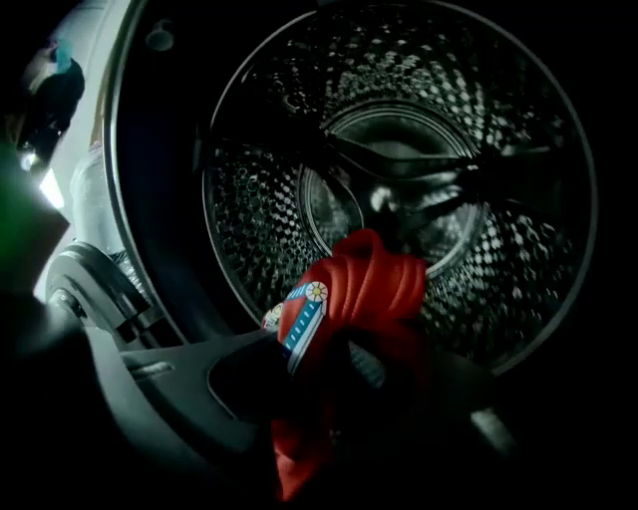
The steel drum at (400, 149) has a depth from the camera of 295 mm.
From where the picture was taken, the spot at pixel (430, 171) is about 288 mm away.
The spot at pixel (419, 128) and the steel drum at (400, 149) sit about 73 mm from each other.
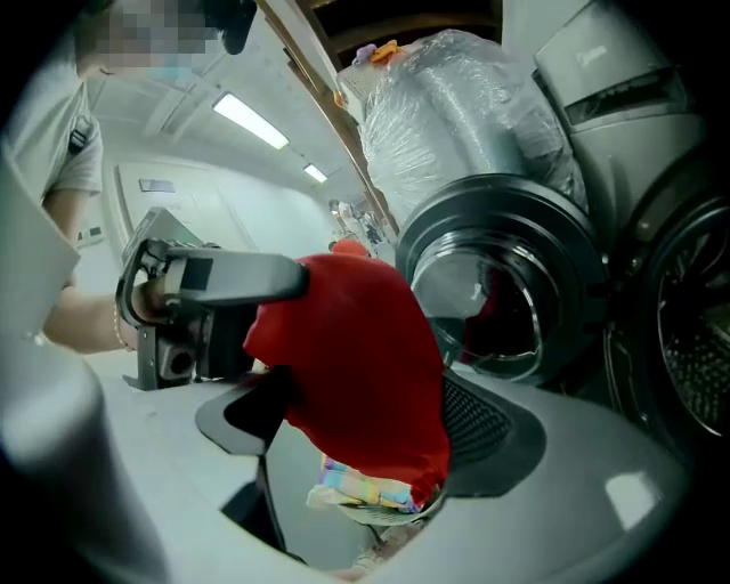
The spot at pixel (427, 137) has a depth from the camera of 301 mm.
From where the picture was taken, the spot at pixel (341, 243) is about 2705 mm away.
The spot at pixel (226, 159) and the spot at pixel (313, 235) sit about 1810 mm from each other.
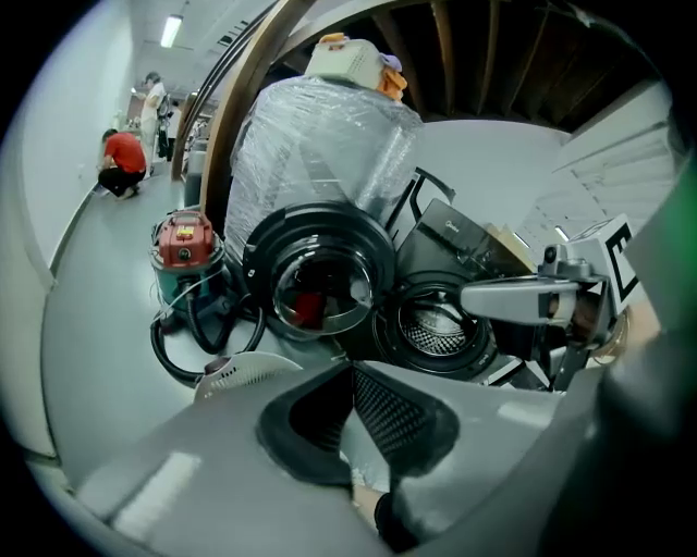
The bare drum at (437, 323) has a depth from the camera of 951 mm.
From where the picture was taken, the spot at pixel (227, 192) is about 771 mm away.
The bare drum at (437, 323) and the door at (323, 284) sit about 845 mm from each other.
